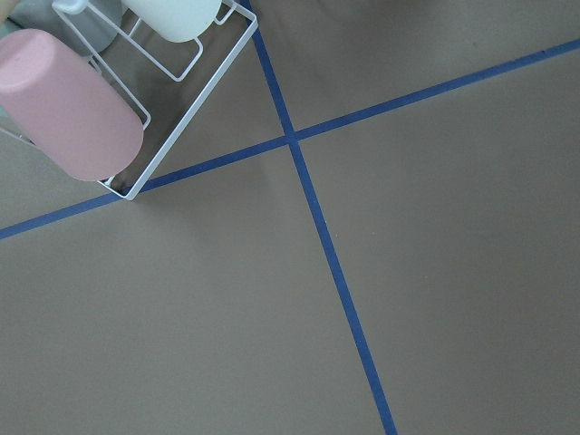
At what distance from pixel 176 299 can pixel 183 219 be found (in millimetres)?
78

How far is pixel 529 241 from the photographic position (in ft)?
1.303

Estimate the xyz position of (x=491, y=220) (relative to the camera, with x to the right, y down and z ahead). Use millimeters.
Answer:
(192, 1, 401)

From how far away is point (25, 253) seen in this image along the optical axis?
16.53 inches

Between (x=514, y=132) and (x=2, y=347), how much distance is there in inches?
21.38

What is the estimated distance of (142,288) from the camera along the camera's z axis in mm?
410

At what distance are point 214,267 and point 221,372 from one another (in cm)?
9.9

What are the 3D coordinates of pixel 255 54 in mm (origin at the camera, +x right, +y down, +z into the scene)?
(-36, -169, 433)

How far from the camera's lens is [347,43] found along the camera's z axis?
16.93 inches

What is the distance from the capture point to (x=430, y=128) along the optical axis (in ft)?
1.363

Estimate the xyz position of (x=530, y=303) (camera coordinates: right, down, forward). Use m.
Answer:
(0.224, 0.078, 0.390)

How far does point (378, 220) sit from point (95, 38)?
296 mm

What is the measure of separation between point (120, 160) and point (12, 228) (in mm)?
169

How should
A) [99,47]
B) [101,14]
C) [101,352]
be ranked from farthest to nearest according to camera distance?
[101,352] → [99,47] → [101,14]

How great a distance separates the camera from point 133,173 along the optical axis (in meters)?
0.422

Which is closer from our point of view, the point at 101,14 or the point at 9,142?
the point at 101,14

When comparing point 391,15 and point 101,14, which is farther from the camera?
point 391,15

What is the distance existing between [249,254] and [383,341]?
0.151 m

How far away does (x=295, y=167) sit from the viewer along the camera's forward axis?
417 millimetres

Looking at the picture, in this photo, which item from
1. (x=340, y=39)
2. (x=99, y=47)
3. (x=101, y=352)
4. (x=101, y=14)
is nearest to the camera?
(x=101, y=14)

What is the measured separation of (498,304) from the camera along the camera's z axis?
15.42 inches

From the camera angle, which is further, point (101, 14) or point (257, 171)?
point (257, 171)

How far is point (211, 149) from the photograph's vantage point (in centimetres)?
42.3
